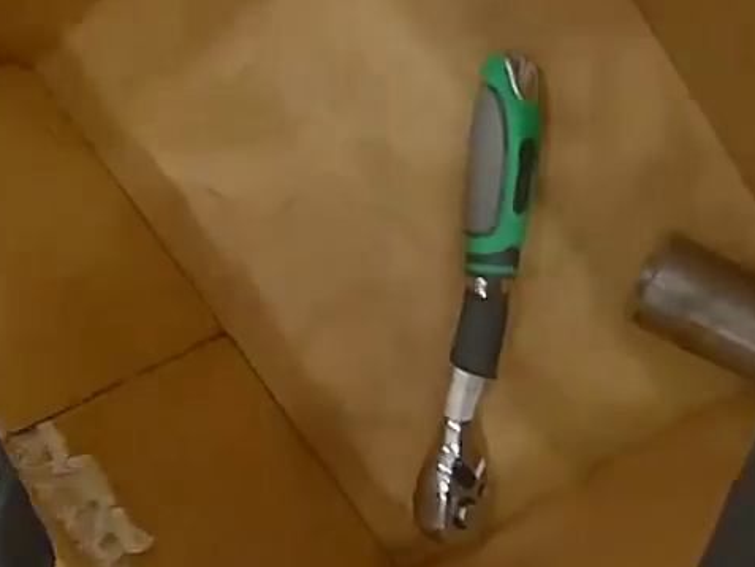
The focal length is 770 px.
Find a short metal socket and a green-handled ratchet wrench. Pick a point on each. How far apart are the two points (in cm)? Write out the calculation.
Short metal socket: at (713, 304), depth ≈ 28.1 cm
Green-handled ratchet wrench: at (483, 277), depth ≈ 30.7 cm
Difference in the image plane ≈ 8.4 cm
Depth difference = 30.7 − 28.1 = 2.6 cm
Total distance = √(difference in the image plane² + depth difference²) = √(8.4² + 2.6²) = 8.8 cm
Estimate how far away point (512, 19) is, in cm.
30.2
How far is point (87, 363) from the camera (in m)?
0.262
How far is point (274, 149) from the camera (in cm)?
33.2
